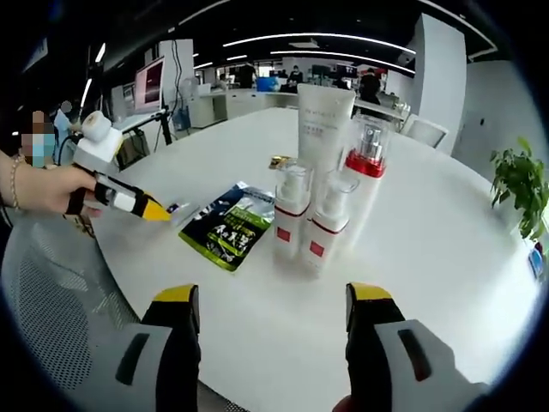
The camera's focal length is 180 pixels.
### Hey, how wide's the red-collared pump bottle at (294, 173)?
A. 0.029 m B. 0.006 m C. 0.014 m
A

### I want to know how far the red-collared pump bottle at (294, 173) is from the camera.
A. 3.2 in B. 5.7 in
B

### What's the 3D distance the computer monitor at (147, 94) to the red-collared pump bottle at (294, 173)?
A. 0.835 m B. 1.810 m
A

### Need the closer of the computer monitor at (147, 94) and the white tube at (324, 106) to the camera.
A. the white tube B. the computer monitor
A

